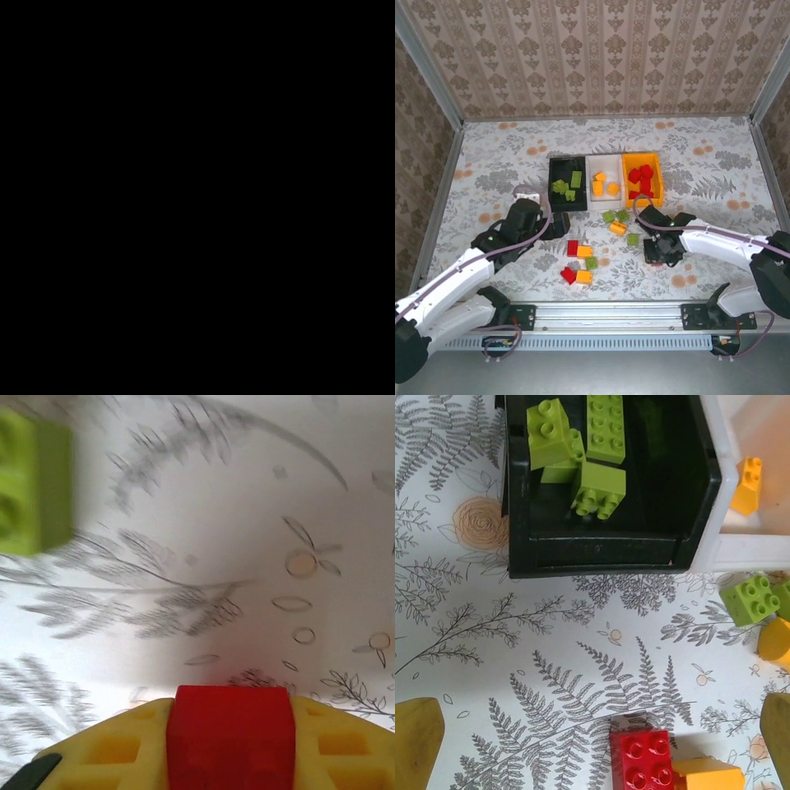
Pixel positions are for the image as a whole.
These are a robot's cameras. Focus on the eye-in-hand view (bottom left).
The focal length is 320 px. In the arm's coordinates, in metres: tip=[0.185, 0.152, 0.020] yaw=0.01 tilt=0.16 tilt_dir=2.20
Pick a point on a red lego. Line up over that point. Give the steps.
Red lego: pixel (230, 728)
Spot straight below the gripper: (228, 714)
Gap right in the image ≈ 0.002 m
Gap up in the image ≈ 0.010 m (as if seen from straight overhead; perspective puts the point's pixel below the landing spot)
Image right, in the arm's axes = (cos(yaw), sin(yaw)) = (cos(0.01), sin(0.01)) = (1.000, 0.010)
Image up, in the arm's axes = (-sin(yaw), cos(yaw)) = (-0.010, 1.000)
Move = gap right × image right + gap up × image up = 0.002 × (1.000, 0.010) + 0.010 × (-0.010, 1.000) = (0.002, 0.010) m
Target = tip + move = (0.185, 0.152) + (0.002, 0.010) = (0.187, 0.162) m
Distance to move = √(0.002² + 0.010²) = 0.010 m
Already lined up (within 0.02 m)? 0.010 < 0.02, so yes
